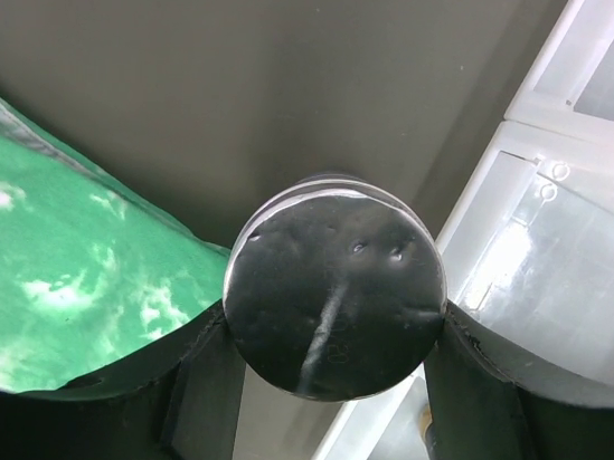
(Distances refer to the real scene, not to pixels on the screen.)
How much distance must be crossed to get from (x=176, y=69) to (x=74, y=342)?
0.532 feet

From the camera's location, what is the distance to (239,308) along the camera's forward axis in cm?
11.2

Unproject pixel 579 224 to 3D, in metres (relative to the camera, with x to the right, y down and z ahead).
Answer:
(0.159, -0.003, 0.244)

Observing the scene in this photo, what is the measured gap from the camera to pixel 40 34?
0.804 ft

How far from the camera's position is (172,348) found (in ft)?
0.309

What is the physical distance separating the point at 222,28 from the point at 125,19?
52 millimetres

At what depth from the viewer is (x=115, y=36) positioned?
243 mm

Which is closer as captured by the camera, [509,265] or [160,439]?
[160,439]

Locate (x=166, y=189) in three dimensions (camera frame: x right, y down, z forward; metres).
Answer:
(-0.080, -0.023, 0.256)

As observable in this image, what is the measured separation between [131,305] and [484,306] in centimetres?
19.8

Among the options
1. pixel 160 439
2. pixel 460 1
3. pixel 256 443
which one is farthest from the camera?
pixel 256 443

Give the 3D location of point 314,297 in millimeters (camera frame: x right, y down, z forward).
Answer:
(2, 17, 110)

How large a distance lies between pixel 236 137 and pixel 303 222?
6.12 inches

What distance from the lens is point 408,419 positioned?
0.270 meters

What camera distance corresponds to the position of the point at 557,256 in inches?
9.75

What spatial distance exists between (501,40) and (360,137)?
92 mm

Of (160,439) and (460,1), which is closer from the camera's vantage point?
(160,439)

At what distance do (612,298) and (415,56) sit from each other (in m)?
0.185

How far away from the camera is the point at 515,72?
23.5cm

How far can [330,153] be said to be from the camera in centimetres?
24.8

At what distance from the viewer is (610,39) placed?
19.2cm

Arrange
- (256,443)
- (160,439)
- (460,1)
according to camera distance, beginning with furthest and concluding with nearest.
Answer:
1. (256,443)
2. (460,1)
3. (160,439)
